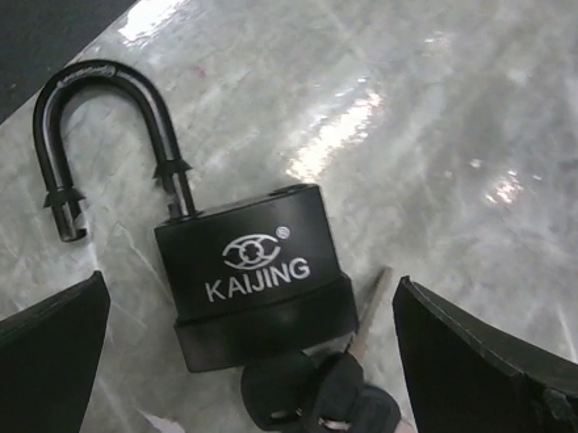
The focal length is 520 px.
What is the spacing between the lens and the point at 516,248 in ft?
0.657

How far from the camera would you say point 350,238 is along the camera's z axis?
186mm

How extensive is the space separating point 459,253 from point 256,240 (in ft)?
0.280

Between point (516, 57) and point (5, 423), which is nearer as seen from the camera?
point (5, 423)

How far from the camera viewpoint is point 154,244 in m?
0.173

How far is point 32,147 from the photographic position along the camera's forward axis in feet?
0.527

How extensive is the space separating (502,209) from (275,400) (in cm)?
10.9

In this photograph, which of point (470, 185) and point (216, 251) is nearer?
point (216, 251)

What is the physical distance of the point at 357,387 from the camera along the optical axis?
17.7cm

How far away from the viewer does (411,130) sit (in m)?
0.185

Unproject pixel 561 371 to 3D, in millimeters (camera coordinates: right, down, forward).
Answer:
(44, 25, 84)

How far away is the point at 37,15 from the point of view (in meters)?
0.159

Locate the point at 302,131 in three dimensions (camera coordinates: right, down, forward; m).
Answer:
(0.005, -0.029, 0.177)

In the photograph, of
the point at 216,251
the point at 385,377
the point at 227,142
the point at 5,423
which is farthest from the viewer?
the point at 385,377

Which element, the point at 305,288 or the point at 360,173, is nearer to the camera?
the point at 305,288

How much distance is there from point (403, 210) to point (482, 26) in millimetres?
70

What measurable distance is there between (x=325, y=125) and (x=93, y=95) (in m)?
0.076

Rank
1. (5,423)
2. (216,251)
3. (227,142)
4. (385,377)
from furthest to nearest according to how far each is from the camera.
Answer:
(385,377) > (227,142) > (216,251) > (5,423)

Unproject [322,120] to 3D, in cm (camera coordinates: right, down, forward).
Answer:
(1.1, -3.3, 17.8)

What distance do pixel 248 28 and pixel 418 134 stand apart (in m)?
0.069

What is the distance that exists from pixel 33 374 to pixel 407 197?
0.134 m

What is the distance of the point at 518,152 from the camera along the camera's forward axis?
0.195m

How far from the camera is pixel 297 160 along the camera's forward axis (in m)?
0.178
